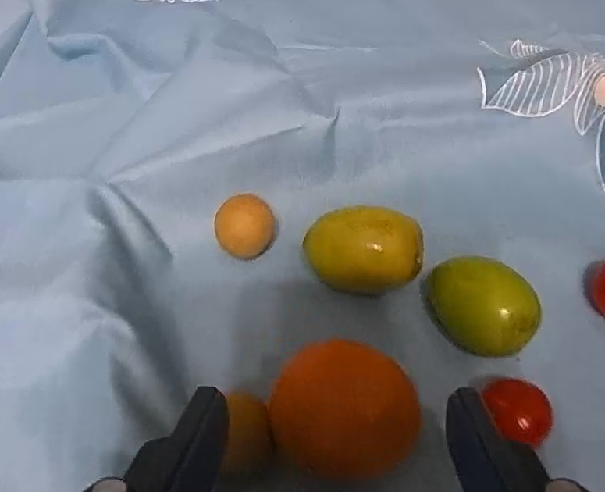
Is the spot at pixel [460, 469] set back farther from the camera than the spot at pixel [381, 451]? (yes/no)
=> no
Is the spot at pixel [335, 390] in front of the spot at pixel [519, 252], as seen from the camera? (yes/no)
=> yes
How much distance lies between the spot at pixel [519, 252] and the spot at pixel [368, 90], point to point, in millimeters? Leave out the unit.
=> 106
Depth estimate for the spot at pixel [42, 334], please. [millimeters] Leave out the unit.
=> 153
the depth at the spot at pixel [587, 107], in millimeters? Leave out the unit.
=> 234
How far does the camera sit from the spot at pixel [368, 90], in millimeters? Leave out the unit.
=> 227
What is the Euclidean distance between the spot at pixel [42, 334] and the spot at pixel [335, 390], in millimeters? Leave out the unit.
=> 107
